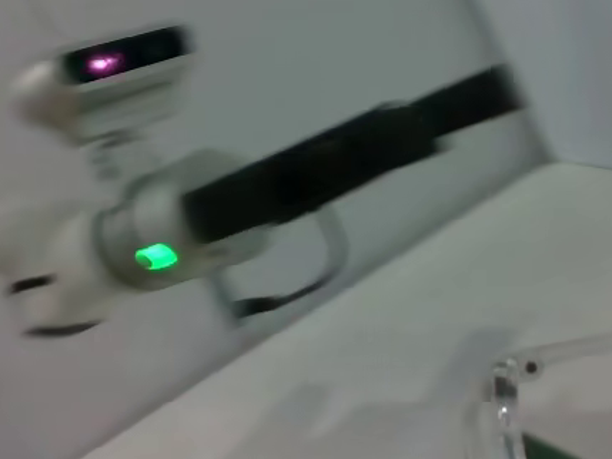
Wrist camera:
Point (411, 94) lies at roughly 83 cm from the camera.
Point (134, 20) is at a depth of 72 cm.
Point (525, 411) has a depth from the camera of 57 cm.
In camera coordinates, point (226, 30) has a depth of 75 cm.
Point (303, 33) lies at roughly 78 cm from the camera.
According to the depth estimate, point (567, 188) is 83 cm from the camera.
